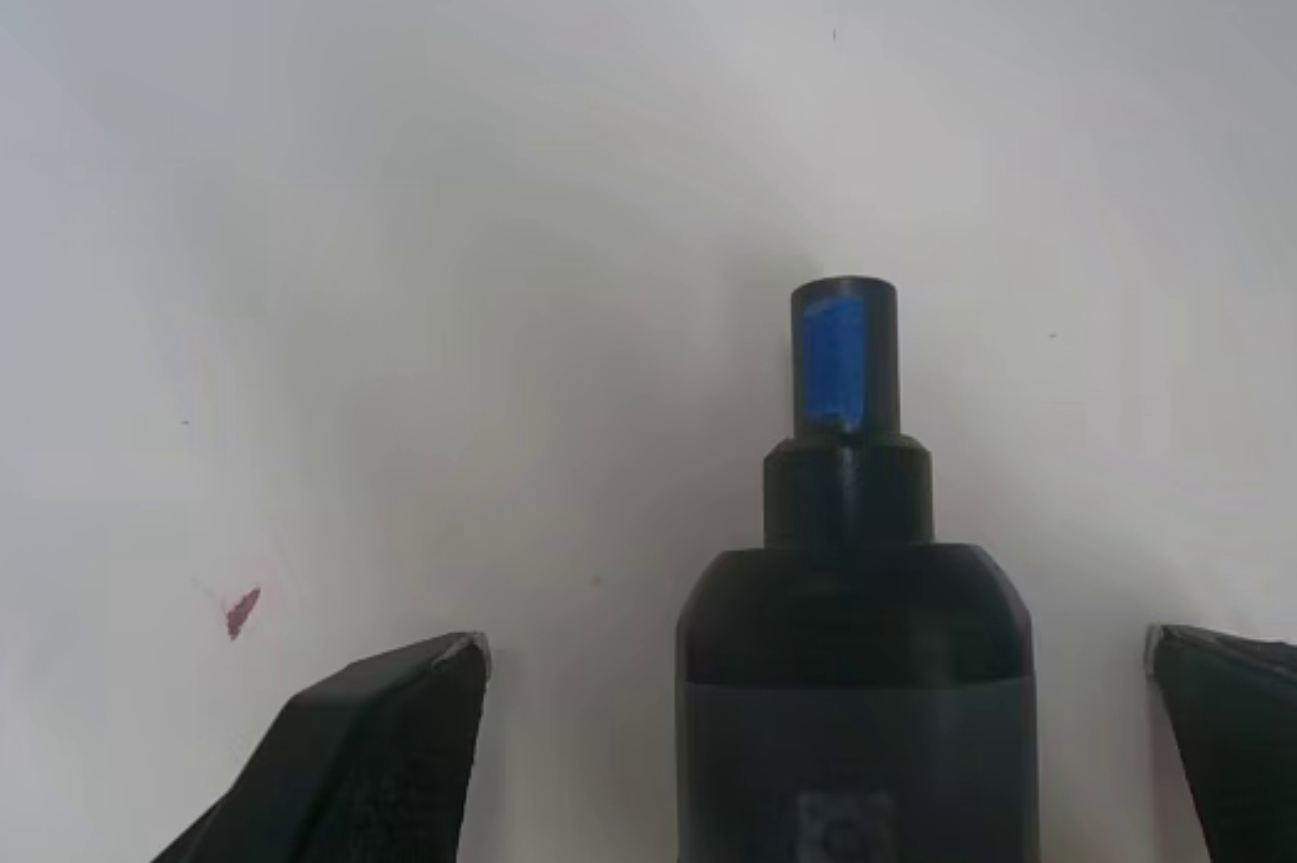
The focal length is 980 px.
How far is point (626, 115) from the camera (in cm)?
11.1
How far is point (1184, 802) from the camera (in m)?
0.102
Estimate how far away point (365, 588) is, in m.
0.115
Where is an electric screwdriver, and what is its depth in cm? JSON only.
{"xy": [854, 792], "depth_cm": 7.9}
